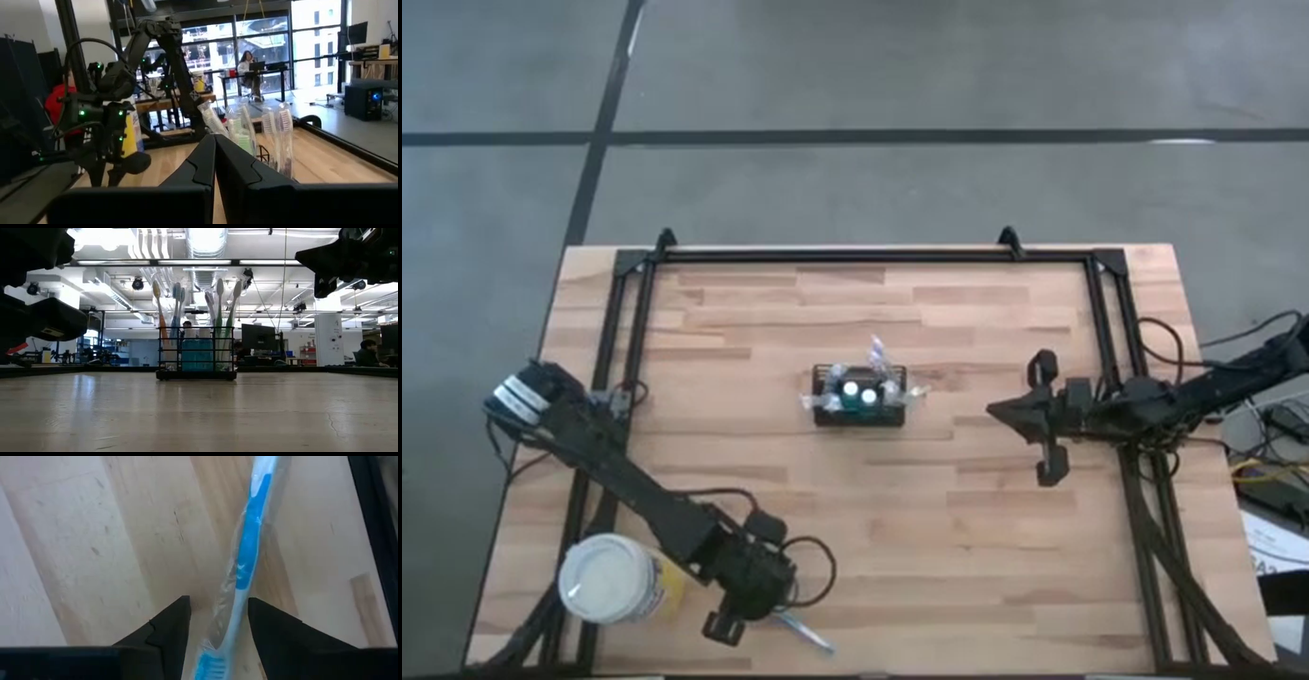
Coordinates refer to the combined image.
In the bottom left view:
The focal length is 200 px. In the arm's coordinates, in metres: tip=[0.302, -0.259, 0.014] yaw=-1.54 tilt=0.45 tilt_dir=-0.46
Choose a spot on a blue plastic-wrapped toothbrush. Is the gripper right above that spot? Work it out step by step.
Blue plastic-wrapped toothbrush: pixel (246, 562)
Spot straight below the gripper: (218, 604)
Offset right in the image ≈ 0.014 m
Offset up in the image ≈ 0.023 m
Image right, in the arm's axes = (cos(yaw), sin(yaw)) = (cos(-1.54), sin(-1.54)) = (0.031, -1.000)
Image up, in the arm's axes = (-sin(yaw), cos(yaw)) = (1.000, 0.031)
Move = offset right * image right + offset up * image up = 0.014 * (0.031, -1.000) + 0.023 * (1.000, 0.031) = (0.023, -0.013) m
Goal = tip + move = (0.302, -0.259) + (0.023, -0.013) = (0.325, -0.272) m
Length of the move = sqrt(0.023^2 + (-0.013)^2) = 0.026 m
Lined up (within 0.02 m)? 0.026 >= 0.02, so no
